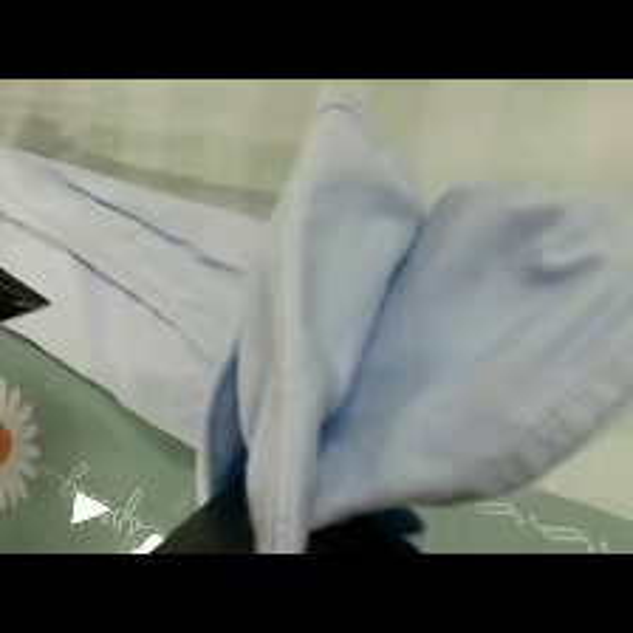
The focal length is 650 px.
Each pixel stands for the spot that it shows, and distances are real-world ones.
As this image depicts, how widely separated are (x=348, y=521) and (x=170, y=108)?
38.6 cm

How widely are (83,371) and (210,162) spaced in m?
0.21

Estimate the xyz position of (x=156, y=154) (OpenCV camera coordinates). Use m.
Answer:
(-0.085, -0.143, 0.469)

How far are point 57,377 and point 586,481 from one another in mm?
424

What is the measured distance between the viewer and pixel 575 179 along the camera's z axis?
30.8 centimetres

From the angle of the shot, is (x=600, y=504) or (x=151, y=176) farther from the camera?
(x=151, y=176)

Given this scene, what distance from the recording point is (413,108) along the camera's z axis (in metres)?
0.35

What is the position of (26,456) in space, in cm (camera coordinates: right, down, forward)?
(-22.9, 9.7, 59.8)

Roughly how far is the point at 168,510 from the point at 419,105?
0.34 meters

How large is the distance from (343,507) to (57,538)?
19.27 inches

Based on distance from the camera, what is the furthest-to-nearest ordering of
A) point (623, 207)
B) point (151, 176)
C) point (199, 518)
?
point (151, 176)
point (623, 207)
point (199, 518)

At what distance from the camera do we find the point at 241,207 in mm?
430

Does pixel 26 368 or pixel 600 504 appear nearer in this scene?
pixel 600 504

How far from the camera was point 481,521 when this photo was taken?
35.1cm

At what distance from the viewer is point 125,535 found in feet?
1.74

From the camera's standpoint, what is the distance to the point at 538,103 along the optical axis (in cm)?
31.5

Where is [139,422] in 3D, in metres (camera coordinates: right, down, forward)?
(-0.107, 0.056, 0.513)

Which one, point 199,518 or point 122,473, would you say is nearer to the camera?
point 199,518

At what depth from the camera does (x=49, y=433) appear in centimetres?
57.8

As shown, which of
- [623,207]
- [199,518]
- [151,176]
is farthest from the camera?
[151,176]

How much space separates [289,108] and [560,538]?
0.29 metres

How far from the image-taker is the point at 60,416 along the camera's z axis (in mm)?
567

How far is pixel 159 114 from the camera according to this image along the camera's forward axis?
464 millimetres
